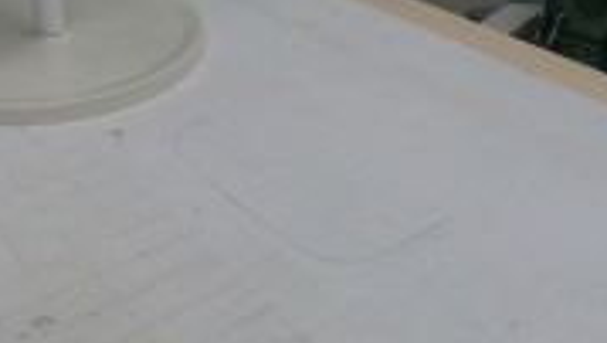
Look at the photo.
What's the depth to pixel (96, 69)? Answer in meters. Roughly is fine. Pixel (96, 69) sits about 0.44m away.
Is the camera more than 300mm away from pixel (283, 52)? yep
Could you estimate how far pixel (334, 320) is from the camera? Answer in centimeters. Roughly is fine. Looks like 30cm.
